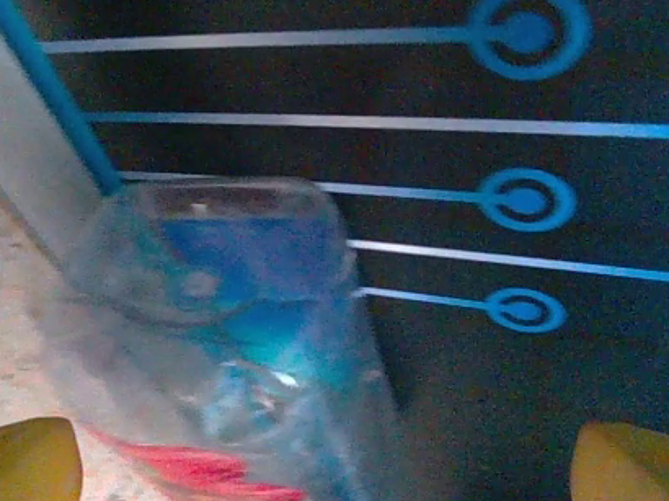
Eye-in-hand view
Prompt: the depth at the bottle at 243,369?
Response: About 110 mm from the camera.

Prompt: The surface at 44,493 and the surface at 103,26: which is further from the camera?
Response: I'd go with the surface at 103,26.

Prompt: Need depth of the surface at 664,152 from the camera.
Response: It's roughly 103 mm from the lens.

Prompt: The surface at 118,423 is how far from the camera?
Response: It's roughly 113 mm from the lens.

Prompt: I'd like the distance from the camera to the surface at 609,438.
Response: That's 84 mm.

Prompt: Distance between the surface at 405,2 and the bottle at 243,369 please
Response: The distance is about 66 mm.

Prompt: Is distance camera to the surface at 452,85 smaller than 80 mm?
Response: No.

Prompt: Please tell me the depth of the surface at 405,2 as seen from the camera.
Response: That's 96 mm.

